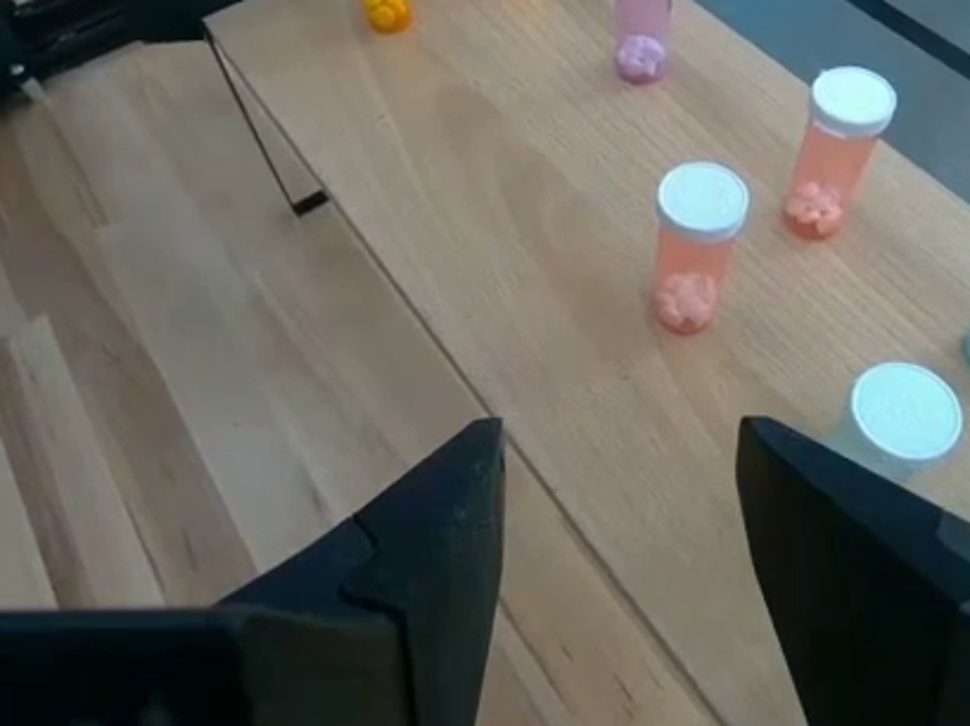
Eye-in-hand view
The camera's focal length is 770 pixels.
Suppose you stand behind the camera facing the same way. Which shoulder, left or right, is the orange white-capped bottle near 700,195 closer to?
Right
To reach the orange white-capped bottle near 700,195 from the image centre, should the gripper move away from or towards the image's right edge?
Towards
